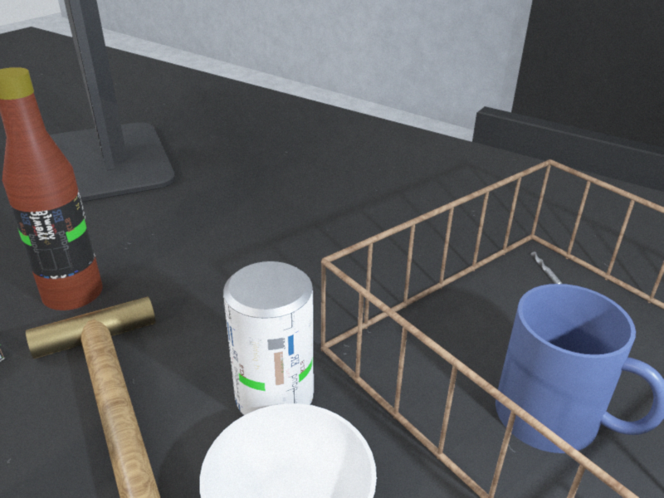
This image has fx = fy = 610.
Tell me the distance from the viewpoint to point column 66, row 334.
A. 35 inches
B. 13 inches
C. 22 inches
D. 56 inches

C

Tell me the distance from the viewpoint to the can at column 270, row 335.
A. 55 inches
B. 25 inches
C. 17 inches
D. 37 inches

C

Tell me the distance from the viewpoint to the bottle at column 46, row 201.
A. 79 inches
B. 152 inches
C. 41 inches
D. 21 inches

D

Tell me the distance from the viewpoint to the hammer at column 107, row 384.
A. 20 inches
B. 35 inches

A

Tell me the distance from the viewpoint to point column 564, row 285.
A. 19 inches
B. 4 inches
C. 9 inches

A

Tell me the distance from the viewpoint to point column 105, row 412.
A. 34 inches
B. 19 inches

B

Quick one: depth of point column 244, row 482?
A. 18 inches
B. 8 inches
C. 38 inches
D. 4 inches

A

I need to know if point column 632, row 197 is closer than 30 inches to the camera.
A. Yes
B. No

A

